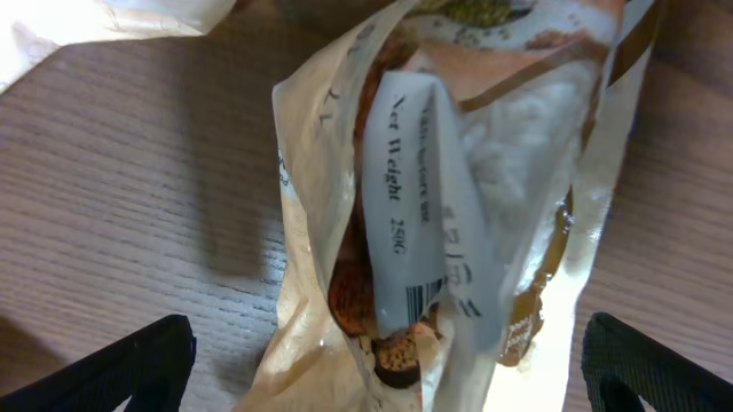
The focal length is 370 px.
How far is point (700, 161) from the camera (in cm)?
10.2
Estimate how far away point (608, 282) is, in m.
0.115
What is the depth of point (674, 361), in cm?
6.4
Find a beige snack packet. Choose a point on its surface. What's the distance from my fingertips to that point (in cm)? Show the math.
Where the fingertips would meet: pixel (365, 338), depth ≈ 9.5 cm
Beige snack packet: pixel (507, 79), depth ≈ 5.0 cm
Forward = object depth - fingertip depth = 5.0 - 9.5 = -4.5 cm
Right of the fingertips ≈ 2.0 cm
Down from the fingertips ≈ -5.1 cm
Distance = sqrt(forward^2 + right^2 + down^2) = sqrt((-4.5)^2 + 2.0^2 + (-5.1)^2) = 7.1 cm
